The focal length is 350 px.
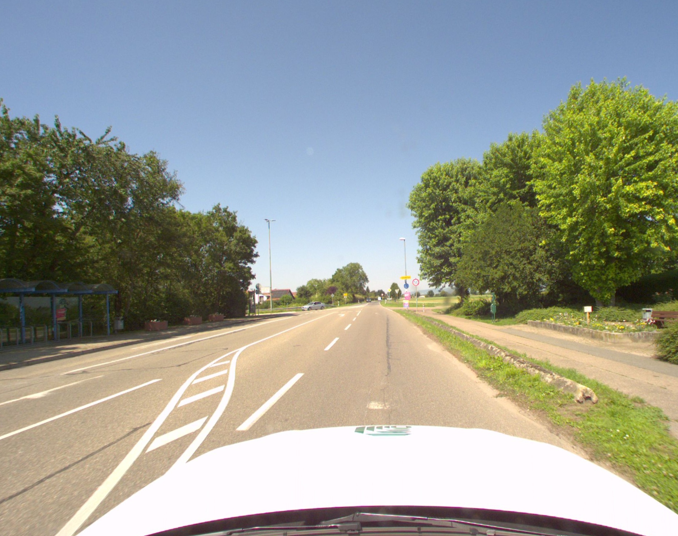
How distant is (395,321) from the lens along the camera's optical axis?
64.9 feet

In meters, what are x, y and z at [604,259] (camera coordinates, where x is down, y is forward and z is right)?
(-0.46, 16.64, 13.76)

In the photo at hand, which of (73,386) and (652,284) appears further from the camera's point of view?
(652,284)

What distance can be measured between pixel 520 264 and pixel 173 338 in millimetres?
19040

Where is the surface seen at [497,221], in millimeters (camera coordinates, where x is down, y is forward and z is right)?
(-3068, 22397, 10659)

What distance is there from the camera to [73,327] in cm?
2109

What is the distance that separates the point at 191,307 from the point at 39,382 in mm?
23479

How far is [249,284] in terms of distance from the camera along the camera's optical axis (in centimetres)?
3663

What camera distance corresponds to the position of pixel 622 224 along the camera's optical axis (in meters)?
16.1

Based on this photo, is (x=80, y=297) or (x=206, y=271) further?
(x=206, y=271)

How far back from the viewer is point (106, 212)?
18980mm

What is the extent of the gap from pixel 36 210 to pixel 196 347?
9.98 m

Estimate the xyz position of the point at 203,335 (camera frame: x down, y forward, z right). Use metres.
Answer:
(3.42, 18.33, -6.71)

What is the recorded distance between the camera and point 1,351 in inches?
588

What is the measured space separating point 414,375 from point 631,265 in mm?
17782

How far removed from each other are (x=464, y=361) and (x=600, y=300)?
1605 cm

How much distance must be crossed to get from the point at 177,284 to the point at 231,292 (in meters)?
7.41

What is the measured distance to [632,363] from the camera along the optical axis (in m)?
6.70

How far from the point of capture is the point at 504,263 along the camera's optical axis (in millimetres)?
19539

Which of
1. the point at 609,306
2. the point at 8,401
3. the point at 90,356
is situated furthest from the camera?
the point at 609,306

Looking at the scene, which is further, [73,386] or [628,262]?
[628,262]

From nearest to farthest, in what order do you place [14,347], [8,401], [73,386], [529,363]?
[529,363] < [8,401] < [73,386] < [14,347]

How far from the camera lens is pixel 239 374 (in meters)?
7.09
